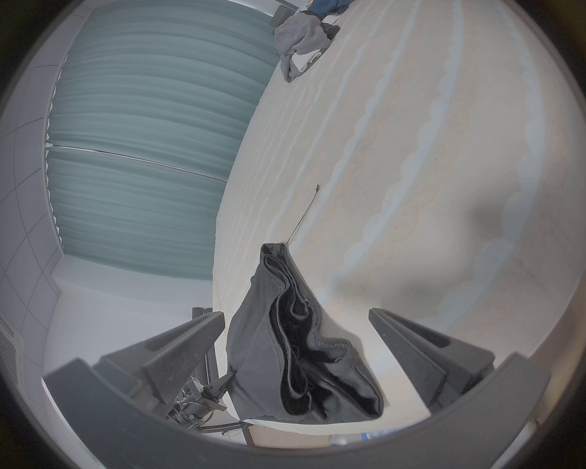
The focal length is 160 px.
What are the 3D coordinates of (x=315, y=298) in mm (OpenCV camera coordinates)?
(23, 64, 155)

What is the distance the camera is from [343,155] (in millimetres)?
158

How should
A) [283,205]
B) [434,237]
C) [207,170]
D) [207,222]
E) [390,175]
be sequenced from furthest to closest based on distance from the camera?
[207,222]
[207,170]
[283,205]
[390,175]
[434,237]

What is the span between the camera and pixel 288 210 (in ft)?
0.781

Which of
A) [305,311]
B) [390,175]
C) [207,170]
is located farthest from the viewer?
[207,170]

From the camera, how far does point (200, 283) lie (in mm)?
2201

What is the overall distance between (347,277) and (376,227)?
48 millimetres

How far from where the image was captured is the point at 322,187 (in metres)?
0.179

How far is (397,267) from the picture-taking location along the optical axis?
9.5 centimetres

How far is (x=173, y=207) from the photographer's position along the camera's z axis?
4.847ft

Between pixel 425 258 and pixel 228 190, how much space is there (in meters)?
1.145

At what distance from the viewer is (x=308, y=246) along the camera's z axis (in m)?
0.182

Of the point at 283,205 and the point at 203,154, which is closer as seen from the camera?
the point at 283,205

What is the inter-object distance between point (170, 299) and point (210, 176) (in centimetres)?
177.0

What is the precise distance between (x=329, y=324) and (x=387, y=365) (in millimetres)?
62

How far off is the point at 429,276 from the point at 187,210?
1.974m

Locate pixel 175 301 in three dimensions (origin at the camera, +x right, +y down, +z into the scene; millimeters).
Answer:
(-1645, 927, 1802)

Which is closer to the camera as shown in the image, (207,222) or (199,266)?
(207,222)

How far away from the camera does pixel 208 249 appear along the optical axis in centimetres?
197.3

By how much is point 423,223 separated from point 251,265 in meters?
0.312

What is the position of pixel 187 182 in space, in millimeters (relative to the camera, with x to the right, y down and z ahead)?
(-1075, -542, 1389)

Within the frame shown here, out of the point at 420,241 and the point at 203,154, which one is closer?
the point at 420,241

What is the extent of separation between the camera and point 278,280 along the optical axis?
179 millimetres
